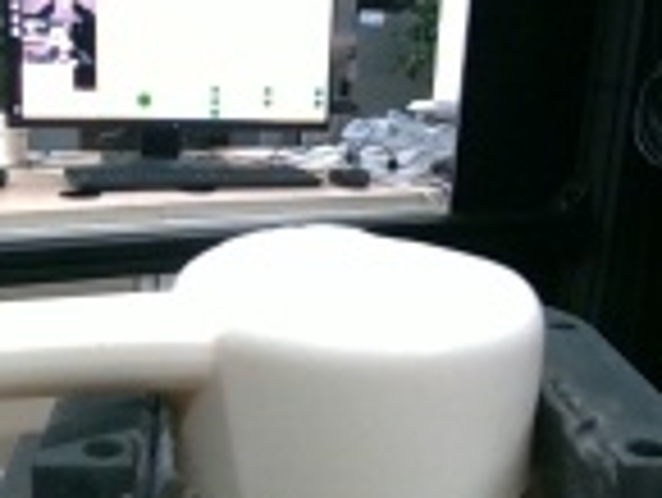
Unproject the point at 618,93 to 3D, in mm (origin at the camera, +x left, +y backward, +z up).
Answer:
(-351, -1268, 189)

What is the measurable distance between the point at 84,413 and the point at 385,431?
0.027m

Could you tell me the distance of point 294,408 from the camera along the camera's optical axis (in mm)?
82

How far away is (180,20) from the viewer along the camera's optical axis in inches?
69.32

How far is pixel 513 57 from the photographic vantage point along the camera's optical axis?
127.1 centimetres

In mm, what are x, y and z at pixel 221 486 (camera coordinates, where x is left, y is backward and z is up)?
(10, -86, -21)

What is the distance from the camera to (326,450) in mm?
82

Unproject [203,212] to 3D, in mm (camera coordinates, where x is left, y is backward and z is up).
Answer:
(193, -1470, 52)

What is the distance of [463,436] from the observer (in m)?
0.084

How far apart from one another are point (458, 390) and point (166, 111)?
1752mm

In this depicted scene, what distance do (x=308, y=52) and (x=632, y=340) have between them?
82.8 centimetres

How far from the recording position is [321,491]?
0.270 ft

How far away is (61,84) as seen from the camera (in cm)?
171.0

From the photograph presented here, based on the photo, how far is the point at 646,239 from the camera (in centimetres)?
133.7

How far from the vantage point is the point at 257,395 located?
0.083 m
